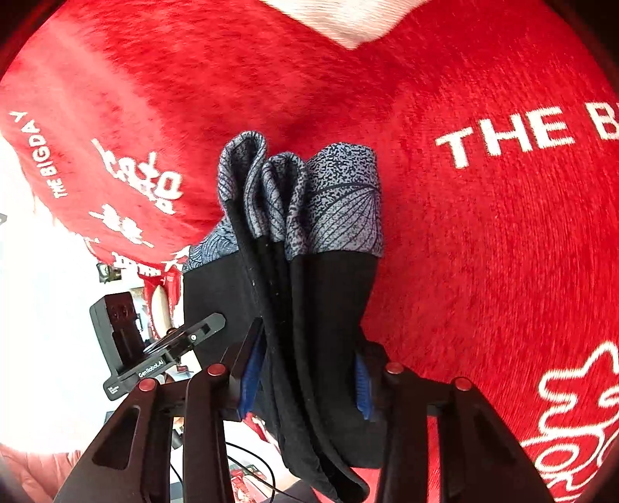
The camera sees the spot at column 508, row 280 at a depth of 10 cm.
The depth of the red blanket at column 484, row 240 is 11 cm.
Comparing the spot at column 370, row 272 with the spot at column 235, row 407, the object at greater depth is the spot at column 370, row 272.
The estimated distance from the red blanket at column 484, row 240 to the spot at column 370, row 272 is 8 cm.
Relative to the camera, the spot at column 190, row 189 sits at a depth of 26 cm.
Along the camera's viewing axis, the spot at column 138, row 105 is 12 cm out.
